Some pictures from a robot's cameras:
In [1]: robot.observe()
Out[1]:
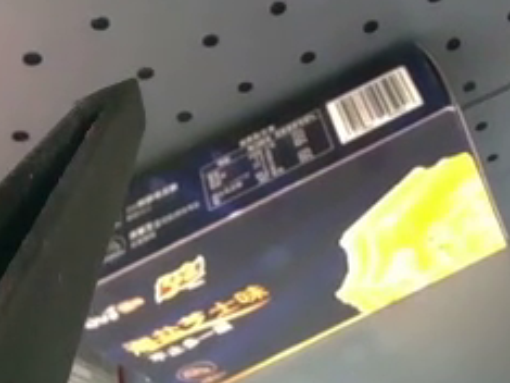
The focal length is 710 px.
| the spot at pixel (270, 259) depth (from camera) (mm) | 264 |
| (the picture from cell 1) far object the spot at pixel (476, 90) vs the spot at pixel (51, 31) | spot at pixel (476, 90) |
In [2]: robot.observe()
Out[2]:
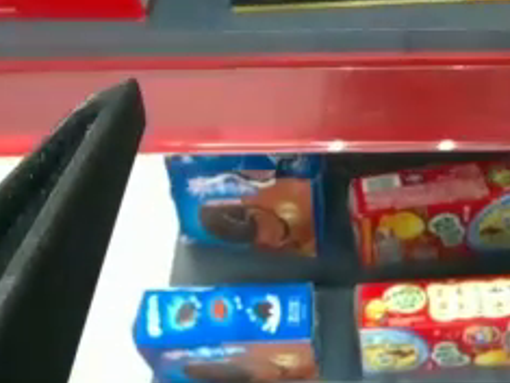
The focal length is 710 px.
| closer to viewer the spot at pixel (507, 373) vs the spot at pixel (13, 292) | spot at pixel (13, 292) |
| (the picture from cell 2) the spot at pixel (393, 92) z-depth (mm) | 261 |
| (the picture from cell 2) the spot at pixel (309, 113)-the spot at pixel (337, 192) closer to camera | spot at pixel (309, 113) |
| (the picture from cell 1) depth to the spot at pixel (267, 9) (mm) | 230 |
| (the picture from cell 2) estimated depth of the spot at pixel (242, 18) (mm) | 269 |
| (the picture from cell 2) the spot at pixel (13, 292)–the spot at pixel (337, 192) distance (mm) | 559 |
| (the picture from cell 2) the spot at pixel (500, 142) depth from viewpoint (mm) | 270 |
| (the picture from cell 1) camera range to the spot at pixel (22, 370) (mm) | 91 |
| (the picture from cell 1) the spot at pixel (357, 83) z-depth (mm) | 247 |
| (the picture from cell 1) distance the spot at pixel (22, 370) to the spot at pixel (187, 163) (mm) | 173 |
